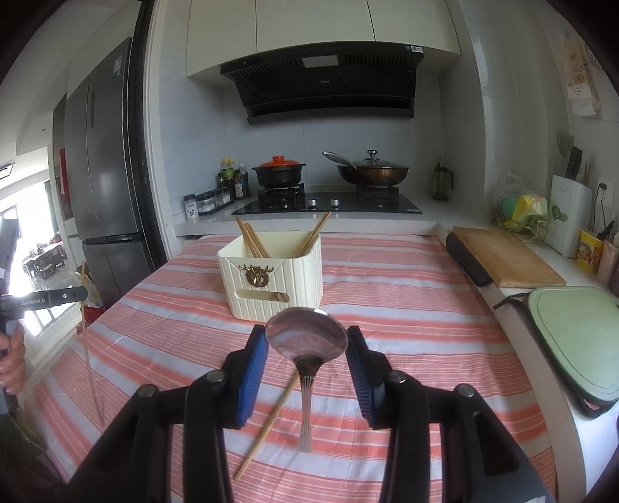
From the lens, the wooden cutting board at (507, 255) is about 0.398 meters away.
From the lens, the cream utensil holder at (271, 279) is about 0.361 meters away.
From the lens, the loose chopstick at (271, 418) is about 0.238 meters away.
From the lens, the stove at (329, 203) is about 0.938 meters away.
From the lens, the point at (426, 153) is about 1.078 meters away.
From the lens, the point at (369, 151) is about 0.925 meters away.
